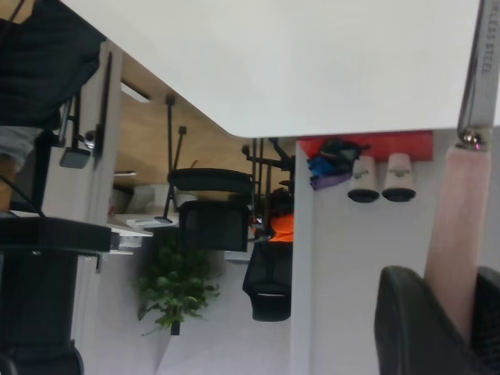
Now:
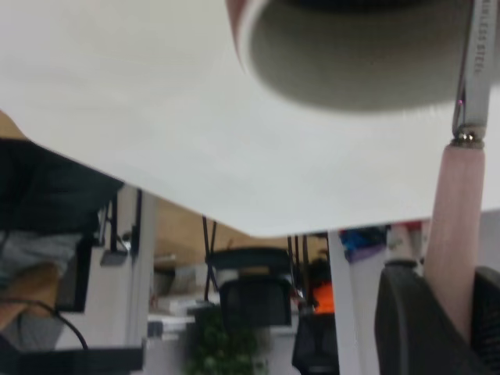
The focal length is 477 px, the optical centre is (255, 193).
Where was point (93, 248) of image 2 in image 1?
[52, 148]
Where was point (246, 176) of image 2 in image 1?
[239, 47]
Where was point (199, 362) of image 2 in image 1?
[152, 280]
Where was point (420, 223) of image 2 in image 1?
[388, 155]
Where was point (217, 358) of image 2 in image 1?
[170, 278]
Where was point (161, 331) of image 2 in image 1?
[117, 242]
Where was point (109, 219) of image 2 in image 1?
[71, 117]
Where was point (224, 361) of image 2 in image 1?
[176, 281]
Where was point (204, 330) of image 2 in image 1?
[159, 249]
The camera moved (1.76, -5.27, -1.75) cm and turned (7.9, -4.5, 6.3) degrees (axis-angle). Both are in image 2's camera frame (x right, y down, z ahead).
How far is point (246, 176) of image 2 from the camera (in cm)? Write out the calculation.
Match in image 1: (239, 47)
Lens distortion: small
Without the rotation = (239, 47) rotated by (-7.9, 4.5, -6.3) degrees = (265, 117)
Parallax in y = 117 - 176 = -59 px
Pixels from centre = 117 - 193 = -76 px
Depth = (focal length · move down - pixels from centre · move ahead) / parallax = (477 · (-5.27) - (-76) · (-1.75)) / (-59) = (-2513.79 - 133) / (-59) = -2646.79 / (-59) = 44.9 cm
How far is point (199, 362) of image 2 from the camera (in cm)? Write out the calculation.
Match in image 1: (152, 280)
Lens distortion: small
Without the rotation = (152, 280) rotated by (-7.9, 4.5, -6.3) degrees = (202, 358)
Parallax in y = 358 - 362 = -4 px, too small to triangulate
Depth by eye ≈ 471.6 cm
